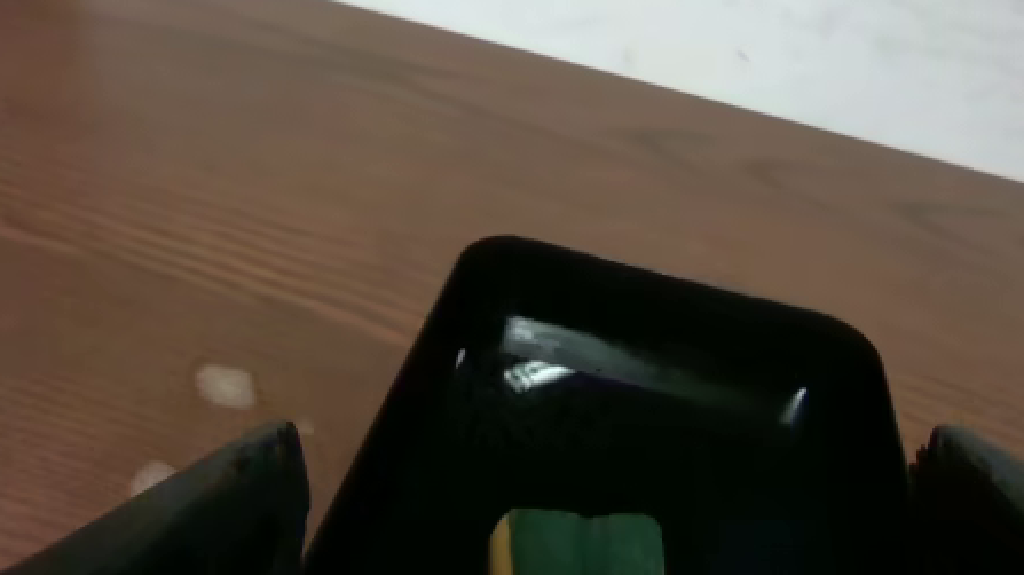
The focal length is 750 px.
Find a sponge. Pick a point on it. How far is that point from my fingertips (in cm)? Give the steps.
Where the fingertips would meet: pixel (604, 464), depth ≈ 9.5 cm
Sponge: pixel (578, 562), depth ≈ 24.9 cm
Forward = object depth - fingertip depth = 24.9 - 9.5 = 15.4 cm
Right of the fingertips ≈ -1.0 cm
Down from the fingertips ≈ 8.8 cm
Total distance = √(forward² + right² + down²) = √(15.4² + (-1.0)² + 8.8²) = 17.8 cm
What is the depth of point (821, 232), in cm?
47.7
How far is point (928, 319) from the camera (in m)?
0.422
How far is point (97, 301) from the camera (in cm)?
31.2
